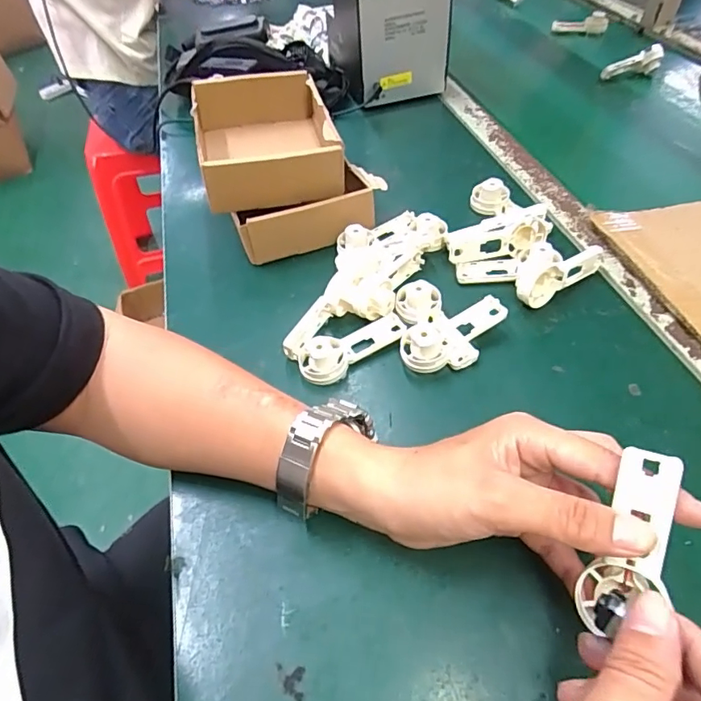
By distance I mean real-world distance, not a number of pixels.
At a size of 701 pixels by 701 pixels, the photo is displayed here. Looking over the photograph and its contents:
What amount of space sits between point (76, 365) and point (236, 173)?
0.22 meters

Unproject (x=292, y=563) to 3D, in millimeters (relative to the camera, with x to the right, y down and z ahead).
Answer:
(-36, 134, 315)

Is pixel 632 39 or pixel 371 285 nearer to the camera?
pixel 371 285

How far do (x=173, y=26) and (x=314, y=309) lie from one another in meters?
0.93

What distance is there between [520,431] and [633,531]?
0.07m

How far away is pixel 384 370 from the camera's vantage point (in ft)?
1.36

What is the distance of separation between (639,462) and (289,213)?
35.6 cm

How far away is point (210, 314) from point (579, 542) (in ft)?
1.40

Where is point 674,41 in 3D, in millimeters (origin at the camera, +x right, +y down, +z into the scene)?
(573, -546, 884)

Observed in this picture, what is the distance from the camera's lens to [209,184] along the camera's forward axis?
1.495 ft

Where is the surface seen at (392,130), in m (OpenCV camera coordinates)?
(0.058, -0.303, 0.690)

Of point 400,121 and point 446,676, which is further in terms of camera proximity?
point 400,121

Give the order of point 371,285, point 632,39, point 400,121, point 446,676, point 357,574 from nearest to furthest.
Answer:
point 446,676 < point 357,574 < point 371,285 < point 400,121 < point 632,39

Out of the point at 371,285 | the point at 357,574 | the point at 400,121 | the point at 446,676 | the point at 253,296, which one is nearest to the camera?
the point at 446,676

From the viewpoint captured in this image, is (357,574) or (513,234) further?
(513,234)

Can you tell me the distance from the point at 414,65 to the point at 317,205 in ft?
1.11

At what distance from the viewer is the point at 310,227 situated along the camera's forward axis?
48.7 centimetres

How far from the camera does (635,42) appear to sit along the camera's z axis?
93.8 centimetres

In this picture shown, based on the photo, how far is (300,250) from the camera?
19.85 inches

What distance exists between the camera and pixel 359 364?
0.41 metres

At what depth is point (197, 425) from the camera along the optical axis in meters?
0.32

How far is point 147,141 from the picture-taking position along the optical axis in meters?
1.16

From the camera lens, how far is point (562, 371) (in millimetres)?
396
